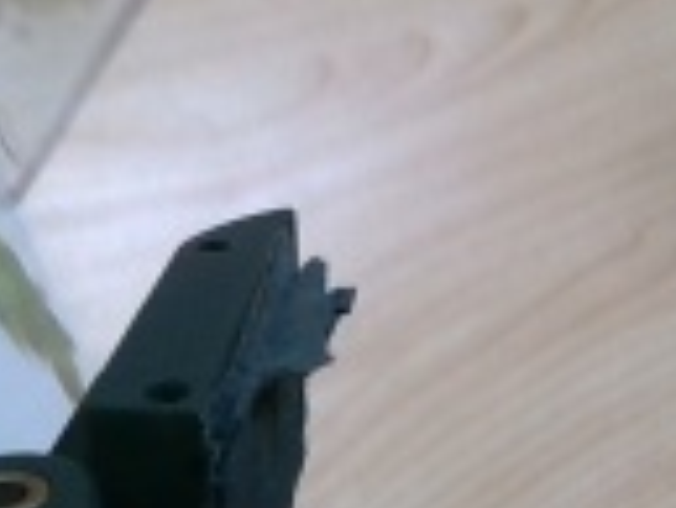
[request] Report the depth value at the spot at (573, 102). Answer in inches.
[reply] around 16.4 inches
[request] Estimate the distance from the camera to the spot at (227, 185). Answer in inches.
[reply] around 13.3 inches
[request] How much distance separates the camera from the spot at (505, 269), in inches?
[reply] around 14.8 inches
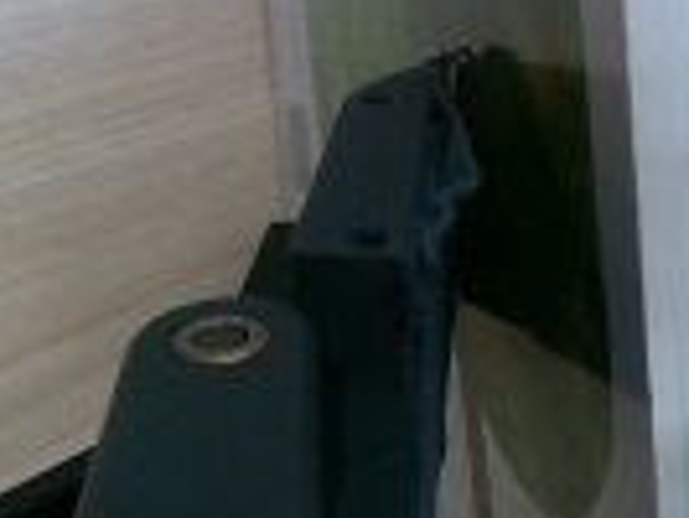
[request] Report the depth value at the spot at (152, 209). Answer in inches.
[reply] around 7.5 inches
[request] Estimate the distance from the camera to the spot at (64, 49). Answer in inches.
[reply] around 7.3 inches
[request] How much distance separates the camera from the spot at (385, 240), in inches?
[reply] around 3.2 inches
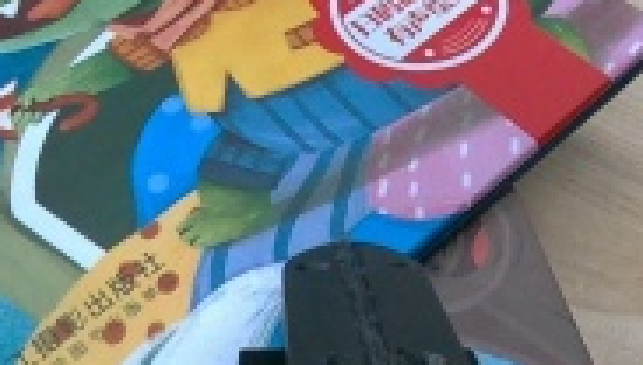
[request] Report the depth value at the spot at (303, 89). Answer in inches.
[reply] around 4.3 inches
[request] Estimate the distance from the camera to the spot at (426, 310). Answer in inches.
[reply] around 3.2 inches
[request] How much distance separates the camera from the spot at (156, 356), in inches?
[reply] around 3.4 inches
